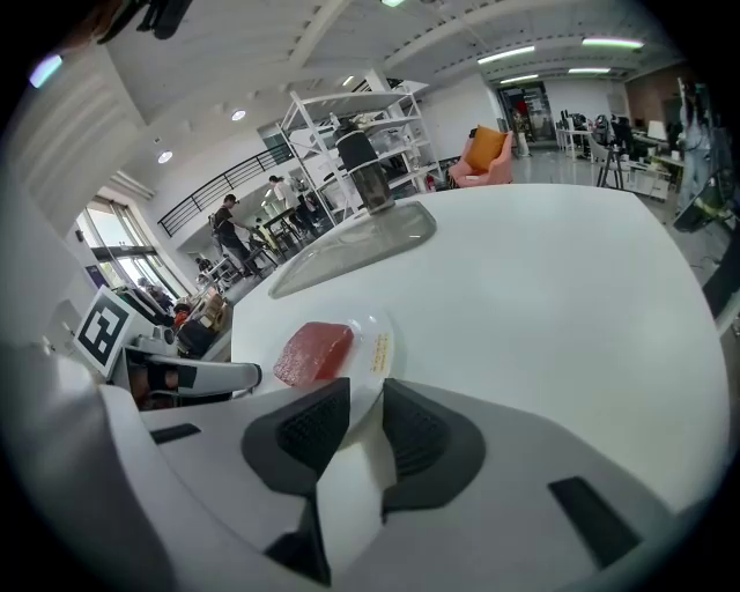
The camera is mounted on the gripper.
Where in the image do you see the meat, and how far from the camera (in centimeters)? <315, 350>, 14 cm
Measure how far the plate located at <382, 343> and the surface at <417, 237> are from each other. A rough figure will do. They're about 18 cm apart.
